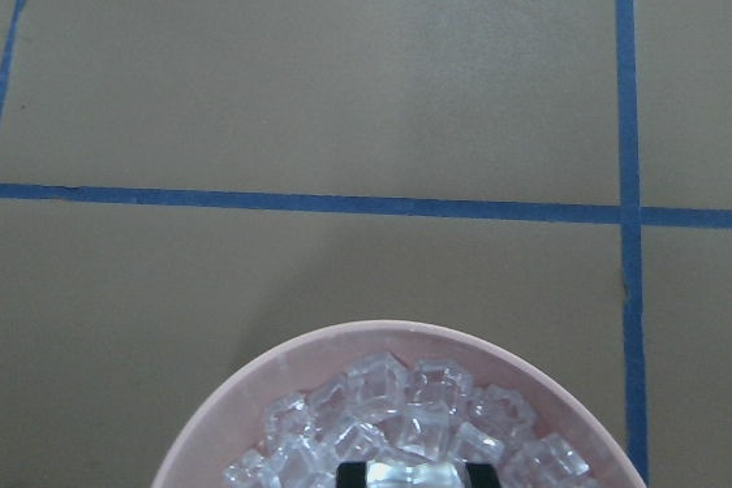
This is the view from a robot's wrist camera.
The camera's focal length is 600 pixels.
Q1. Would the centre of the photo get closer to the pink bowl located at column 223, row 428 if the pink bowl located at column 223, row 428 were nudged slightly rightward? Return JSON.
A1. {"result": "yes"}

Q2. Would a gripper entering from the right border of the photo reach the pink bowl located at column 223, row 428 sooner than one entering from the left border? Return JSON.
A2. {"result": "no"}

